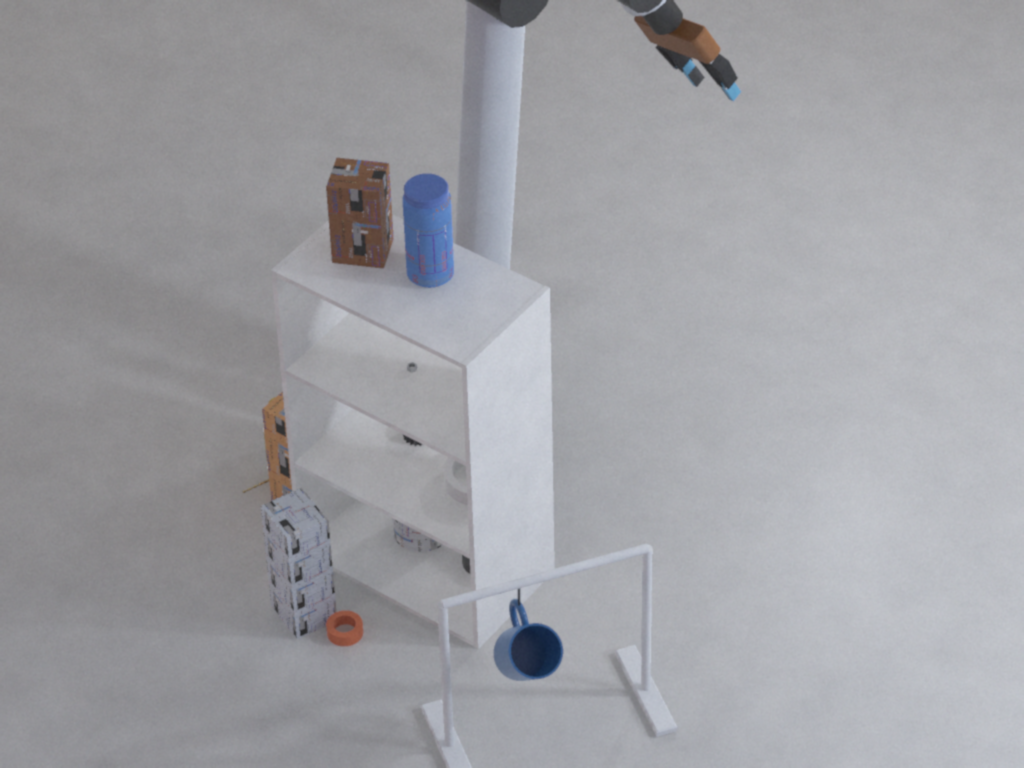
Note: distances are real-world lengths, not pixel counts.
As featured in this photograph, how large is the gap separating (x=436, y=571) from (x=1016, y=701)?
2.751 feet

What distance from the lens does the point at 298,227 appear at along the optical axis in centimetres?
516.8

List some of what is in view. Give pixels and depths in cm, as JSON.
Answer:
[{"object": "box", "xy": [360, 212], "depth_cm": 420.9}, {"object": "mug", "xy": [527, 648], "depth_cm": 429.8}]

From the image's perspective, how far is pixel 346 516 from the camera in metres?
4.688

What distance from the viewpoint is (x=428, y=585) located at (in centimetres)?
458.5

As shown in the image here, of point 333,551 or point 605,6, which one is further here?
point 605,6

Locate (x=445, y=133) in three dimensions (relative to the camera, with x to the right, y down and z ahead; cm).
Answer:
(-11.0, -41.5, 533.2)

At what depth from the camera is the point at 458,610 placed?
4.550 m

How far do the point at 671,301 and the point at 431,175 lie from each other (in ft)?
3.056

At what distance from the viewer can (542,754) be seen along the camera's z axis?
14.327 ft

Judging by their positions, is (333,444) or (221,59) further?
(221,59)

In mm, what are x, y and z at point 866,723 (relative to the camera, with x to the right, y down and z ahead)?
(484, 463, 4395)

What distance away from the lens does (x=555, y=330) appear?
497.9cm

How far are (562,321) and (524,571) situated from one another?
59.1 centimetres

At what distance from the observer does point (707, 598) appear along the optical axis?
14.985 feet

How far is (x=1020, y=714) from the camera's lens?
4401 mm

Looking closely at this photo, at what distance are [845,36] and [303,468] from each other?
1.492 meters

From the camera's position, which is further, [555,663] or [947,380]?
[947,380]
